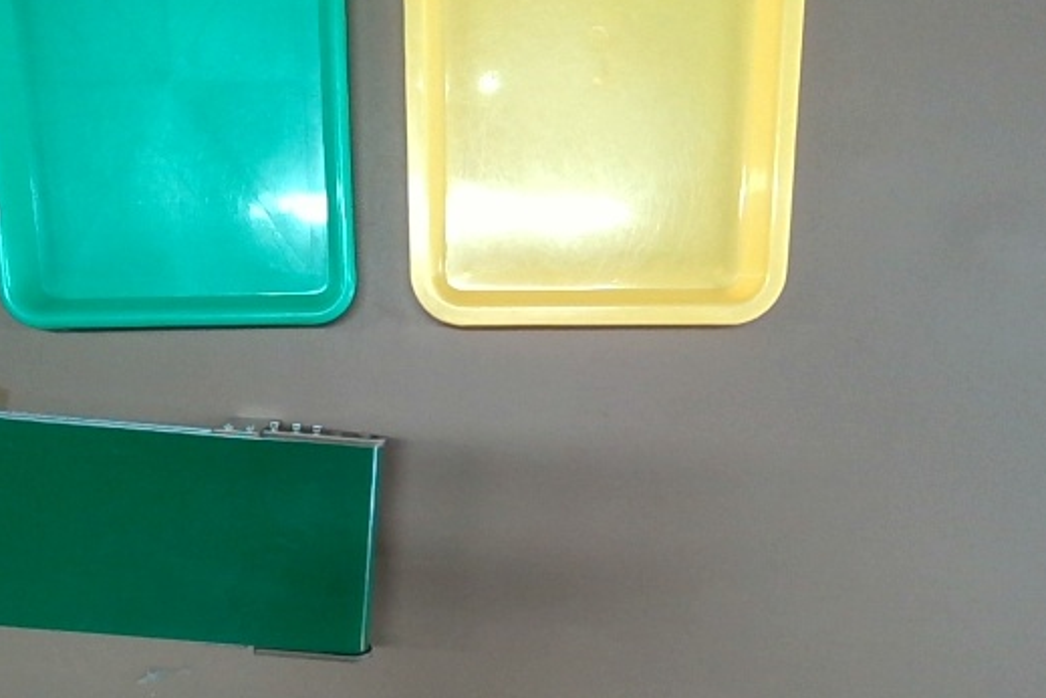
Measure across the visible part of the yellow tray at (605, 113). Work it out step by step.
Physical size ≈ 26.3 cm
Opposite edges: (410, 149), (793, 149)
Size in the image = 793 − 410 = 383 px
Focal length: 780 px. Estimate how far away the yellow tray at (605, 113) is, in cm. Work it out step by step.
Depth = focal length × physical size / size in the image = 780 × 26.3 / 383 = 53.6 cm
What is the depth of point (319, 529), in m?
0.54
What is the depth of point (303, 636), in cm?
54.7
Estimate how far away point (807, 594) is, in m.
0.62
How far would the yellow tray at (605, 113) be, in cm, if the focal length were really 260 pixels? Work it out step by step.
Depth = focal length × physical size / size in the image = 260 × 26.3 / 383 = 17.9 cm
